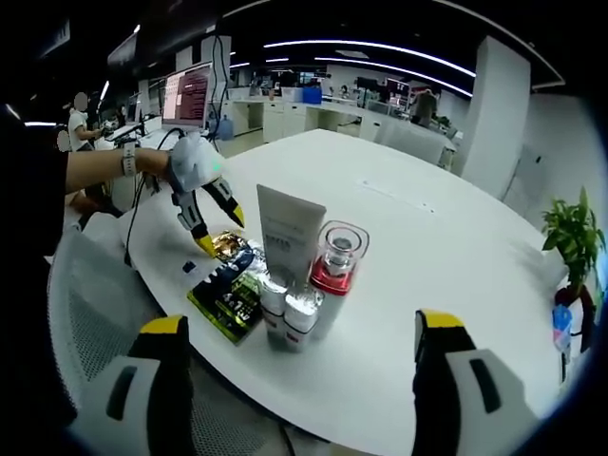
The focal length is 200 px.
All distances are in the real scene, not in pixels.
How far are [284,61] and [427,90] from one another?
4158mm

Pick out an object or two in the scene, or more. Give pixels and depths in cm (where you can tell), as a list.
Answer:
- white tube (288, 237): 16.5 cm
- white table (446, 247): 38.2 cm
- potted plant (575, 237)
- clear jar (336, 260)

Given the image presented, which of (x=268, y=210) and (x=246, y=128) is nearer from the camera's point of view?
(x=268, y=210)

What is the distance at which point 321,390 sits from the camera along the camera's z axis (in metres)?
0.177

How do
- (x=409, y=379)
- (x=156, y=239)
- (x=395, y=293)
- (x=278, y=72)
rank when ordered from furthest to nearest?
(x=278, y=72) > (x=156, y=239) > (x=395, y=293) > (x=409, y=379)

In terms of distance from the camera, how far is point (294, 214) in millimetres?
151

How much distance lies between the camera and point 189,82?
17.78 inches

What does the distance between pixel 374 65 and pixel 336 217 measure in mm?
5886

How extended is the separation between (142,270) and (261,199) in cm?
31.0

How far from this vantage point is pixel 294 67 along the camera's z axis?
458.5cm

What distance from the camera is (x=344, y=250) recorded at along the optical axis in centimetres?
14.3

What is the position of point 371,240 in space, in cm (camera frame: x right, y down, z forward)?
(14.1, 2.8, 38.6)

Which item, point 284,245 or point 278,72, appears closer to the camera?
point 284,245

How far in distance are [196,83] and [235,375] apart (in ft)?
2.398

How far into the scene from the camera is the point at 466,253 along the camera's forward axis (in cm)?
37.0

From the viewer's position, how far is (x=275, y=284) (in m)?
0.164

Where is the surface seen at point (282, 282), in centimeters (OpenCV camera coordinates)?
(-1.7, 4.8, 16.6)

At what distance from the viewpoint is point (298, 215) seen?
150 mm
